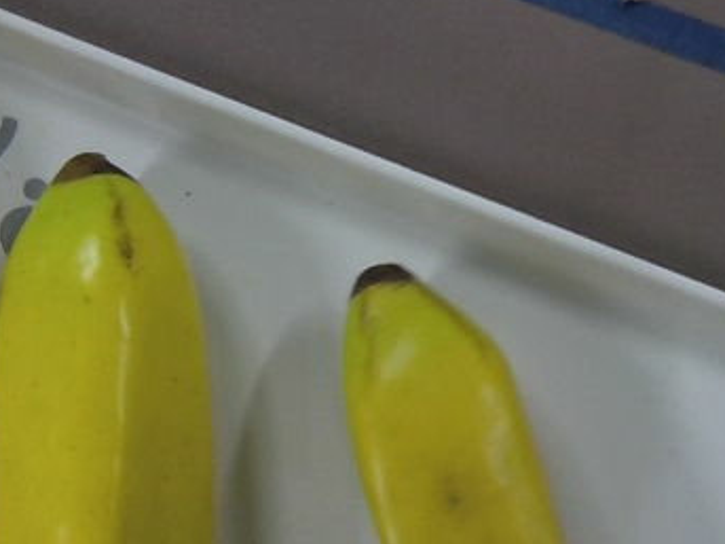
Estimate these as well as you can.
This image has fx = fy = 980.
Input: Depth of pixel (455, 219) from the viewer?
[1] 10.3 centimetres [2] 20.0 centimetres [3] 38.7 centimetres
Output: 2
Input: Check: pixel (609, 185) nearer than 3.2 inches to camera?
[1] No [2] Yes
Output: 1
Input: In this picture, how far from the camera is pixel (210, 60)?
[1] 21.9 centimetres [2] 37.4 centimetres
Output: 1
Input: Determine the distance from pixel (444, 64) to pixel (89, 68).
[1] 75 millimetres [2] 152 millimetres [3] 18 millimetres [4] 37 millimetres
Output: 1
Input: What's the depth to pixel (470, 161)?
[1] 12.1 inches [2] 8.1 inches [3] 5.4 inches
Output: 2
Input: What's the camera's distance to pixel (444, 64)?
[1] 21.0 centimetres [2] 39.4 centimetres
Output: 1
